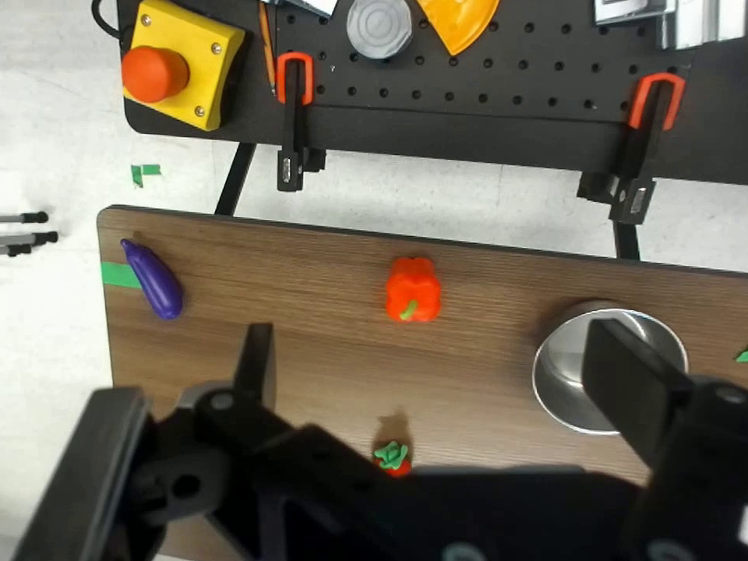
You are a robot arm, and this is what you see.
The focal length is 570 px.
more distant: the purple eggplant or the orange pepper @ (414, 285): The purple eggplant
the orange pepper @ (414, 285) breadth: 0.044 metres
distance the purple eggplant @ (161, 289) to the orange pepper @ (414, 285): 0.242 metres
